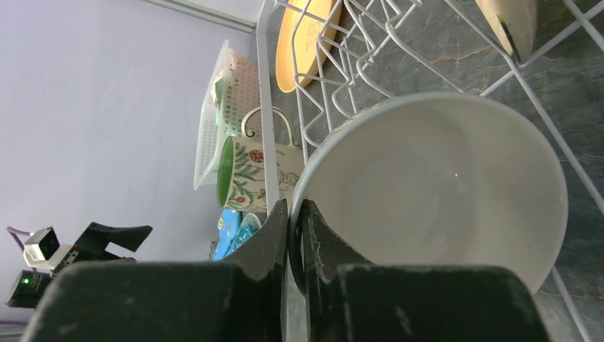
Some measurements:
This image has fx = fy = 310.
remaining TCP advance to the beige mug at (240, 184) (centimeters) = 15
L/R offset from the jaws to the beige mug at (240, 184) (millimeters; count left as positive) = 75
